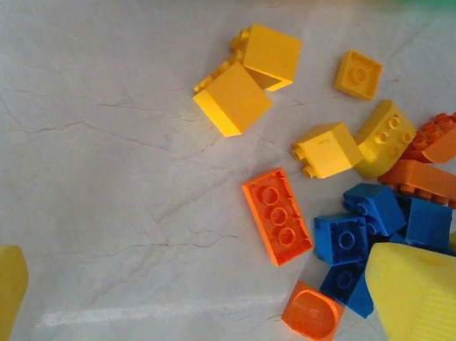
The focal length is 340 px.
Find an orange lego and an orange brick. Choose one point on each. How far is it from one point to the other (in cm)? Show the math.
Orange lego: at (270, 197), depth ≈ 24.8 cm
Orange brick: at (447, 134), depth ≈ 26.2 cm
Offset across the image ≈ 14.9 cm
Depth offset = 26.2 − 24.8 = 1.4 cm
Straight-line distance = √(offset across the image² + depth offset²) = √(14.9² + 1.4²) = 15.0 cm
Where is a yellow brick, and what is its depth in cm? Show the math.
Pixel: (328, 150)
Opposite edges: (305, 162), (352, 137)
Size in pixels = √((352 − 305)² + (162 − 137)²) = 53 px
Actual size ≈ 3.7 cm
Distance from the camera = focal length × actual size ÷ size in pixels = 340 × 3.7 ÷ 53 = 23.7 cm
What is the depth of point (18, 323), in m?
0.212
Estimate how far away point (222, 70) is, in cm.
23.0
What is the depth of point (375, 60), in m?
0.289
